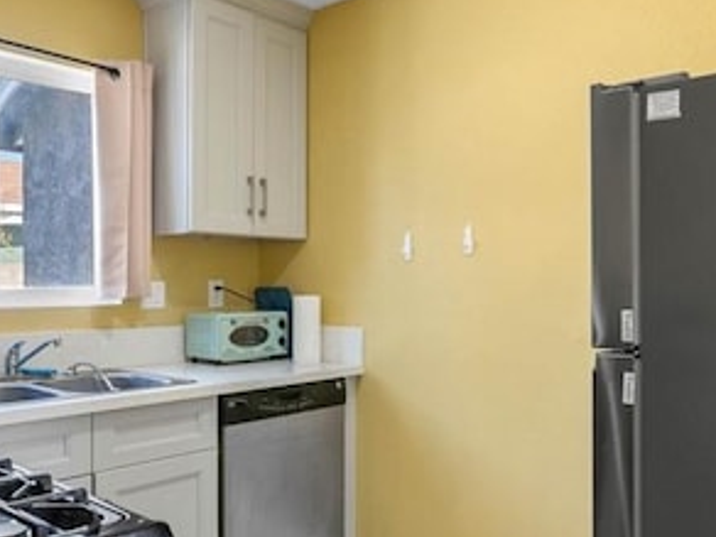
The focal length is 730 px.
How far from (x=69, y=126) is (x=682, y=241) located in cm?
244

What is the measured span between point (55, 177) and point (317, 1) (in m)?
1.29

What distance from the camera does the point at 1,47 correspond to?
267 cm

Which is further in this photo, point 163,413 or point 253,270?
point 253,270

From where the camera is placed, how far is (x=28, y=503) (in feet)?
3.37

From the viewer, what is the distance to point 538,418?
2477mm

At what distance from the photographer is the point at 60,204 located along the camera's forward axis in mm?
2892

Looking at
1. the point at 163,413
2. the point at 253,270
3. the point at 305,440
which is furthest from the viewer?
the point at 253,270

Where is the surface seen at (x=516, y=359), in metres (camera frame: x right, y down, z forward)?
(0.56, 0.32, 2.55)

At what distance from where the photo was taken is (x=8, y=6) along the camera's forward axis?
8.79 ft

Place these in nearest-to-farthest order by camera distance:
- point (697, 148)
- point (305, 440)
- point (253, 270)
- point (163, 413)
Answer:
point (697, 148), point (163, 413), point (305, 440), point (253, 270)

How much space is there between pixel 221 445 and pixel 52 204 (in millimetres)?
1177

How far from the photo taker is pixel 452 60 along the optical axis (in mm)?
2777

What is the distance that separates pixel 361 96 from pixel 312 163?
14.6 inches

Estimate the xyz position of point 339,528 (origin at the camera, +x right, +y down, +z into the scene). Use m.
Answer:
(-0.07, 1.07, 2.93)

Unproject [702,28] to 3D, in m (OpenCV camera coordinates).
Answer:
(1.01, -0.70, 2.20)

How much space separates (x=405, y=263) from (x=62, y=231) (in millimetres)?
1347

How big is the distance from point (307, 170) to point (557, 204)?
1213 mm

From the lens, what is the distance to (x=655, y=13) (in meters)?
2.29

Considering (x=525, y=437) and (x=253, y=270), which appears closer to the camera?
(x=525, y=437)

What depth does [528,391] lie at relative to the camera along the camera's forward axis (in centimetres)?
251

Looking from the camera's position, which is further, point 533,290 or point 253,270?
point 253,270

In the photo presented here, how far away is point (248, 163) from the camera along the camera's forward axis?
303cm
